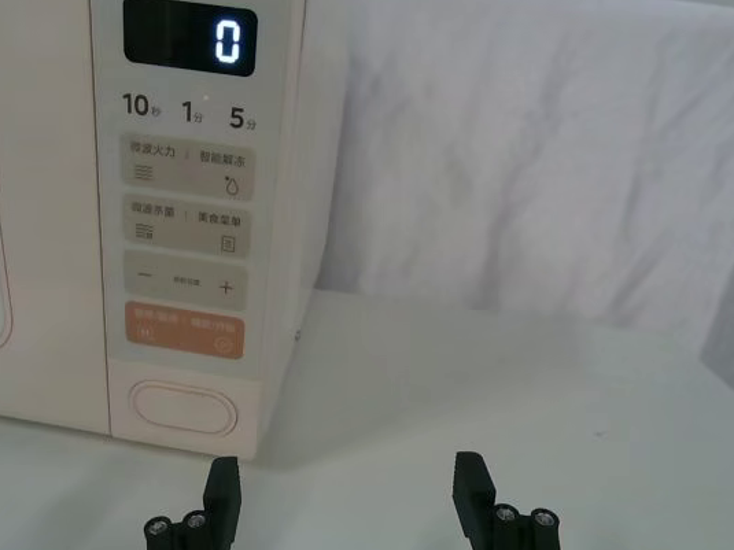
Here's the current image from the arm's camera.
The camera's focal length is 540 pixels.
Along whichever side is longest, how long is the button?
about 5.7 cm
